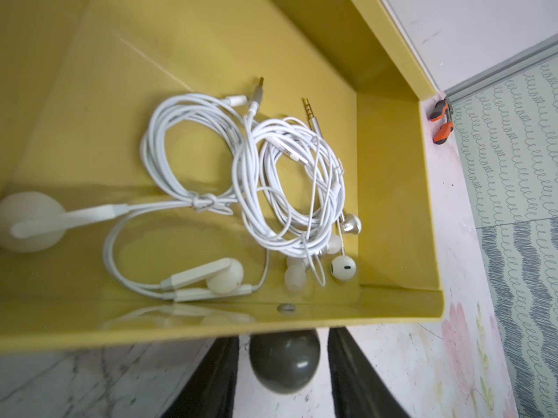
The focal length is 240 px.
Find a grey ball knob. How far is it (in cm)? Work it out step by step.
Pixel: (284, 355)
Edge pixels: (251, 366), (318, 360)
Apparent span = √((318 − 251)² + (366 − 360)²) = 67 px
Actual span ≈ 2.4 cm
Depth = focal length × actual span / apparent span = 240 × 2.4 / 67 = 8.6 cm
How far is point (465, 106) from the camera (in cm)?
63.4
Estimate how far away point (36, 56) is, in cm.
7.8
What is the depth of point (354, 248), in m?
0.181
